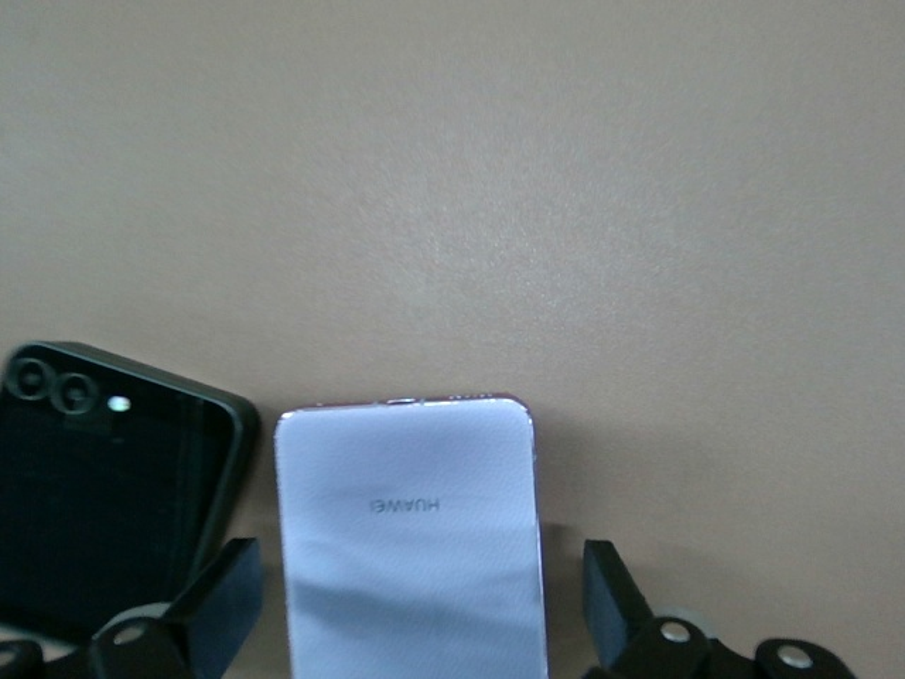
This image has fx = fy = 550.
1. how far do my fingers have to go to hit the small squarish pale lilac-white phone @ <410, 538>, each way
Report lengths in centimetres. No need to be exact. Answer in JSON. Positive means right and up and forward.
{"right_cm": 0, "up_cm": 1, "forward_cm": -2}
